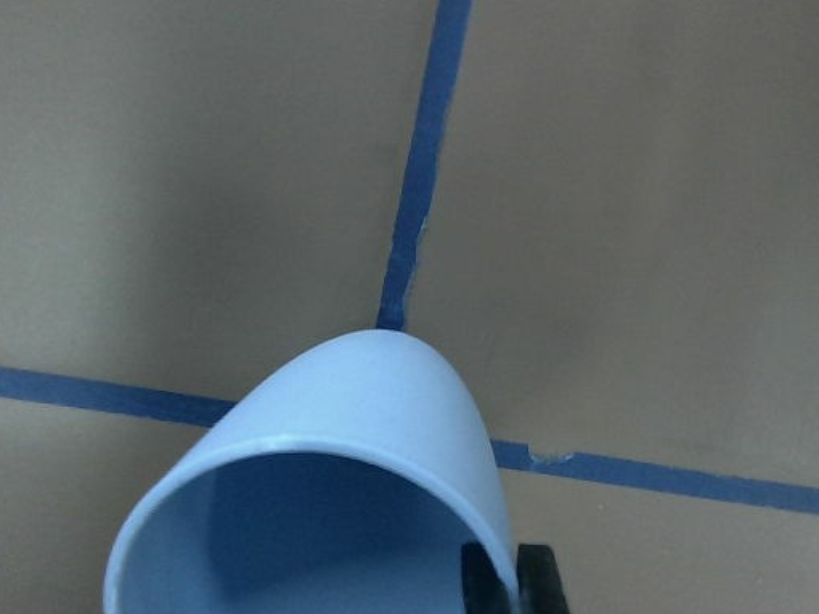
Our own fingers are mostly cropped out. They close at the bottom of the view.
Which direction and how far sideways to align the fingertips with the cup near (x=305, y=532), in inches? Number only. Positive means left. 2.1
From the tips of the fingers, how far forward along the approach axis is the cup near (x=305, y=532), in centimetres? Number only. 4.6
